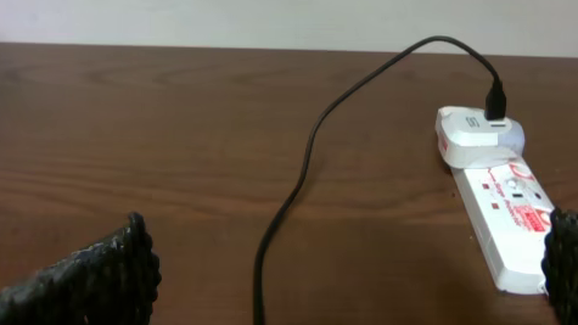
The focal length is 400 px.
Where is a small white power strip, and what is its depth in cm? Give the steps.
Location: (508, 202)
Edges: (467, 109), (544, 292)
Size in the image = sqrt((544 - 467)^2 + (292 - 109)^2) = 199 px
Real size ≈ 15.4 cm
Distance from the camera = focal length * real size / size in the image = 400 * 15.4 / 199 = 31.0 cm
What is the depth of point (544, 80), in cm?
53.7
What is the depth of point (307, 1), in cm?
58.2
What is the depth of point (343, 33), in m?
0.609
